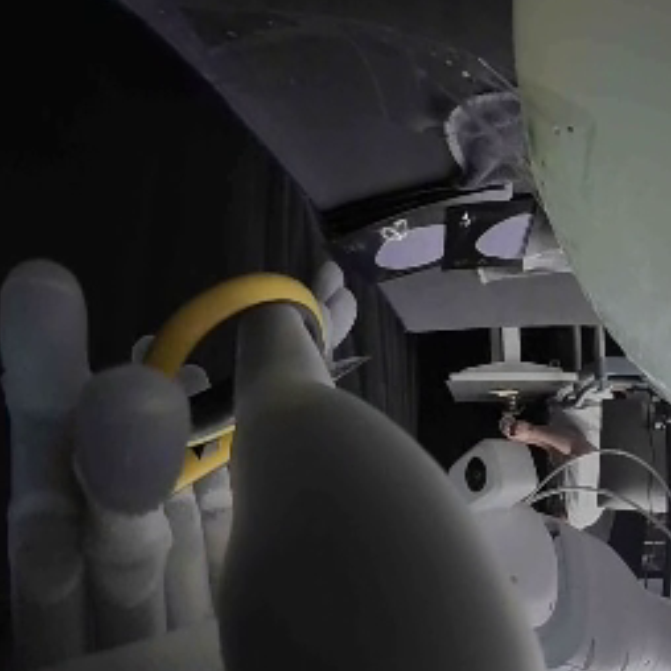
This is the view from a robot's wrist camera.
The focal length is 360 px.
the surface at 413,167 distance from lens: 26.2 centimetres
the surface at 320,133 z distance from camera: 23.0 centimetres
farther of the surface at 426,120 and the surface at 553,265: The surface at 553,265
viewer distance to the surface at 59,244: 33.6 centimetres
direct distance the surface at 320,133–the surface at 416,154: 6.9 centimetres
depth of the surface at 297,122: 22.1 centimetres
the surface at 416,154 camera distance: 25.0 centimetres
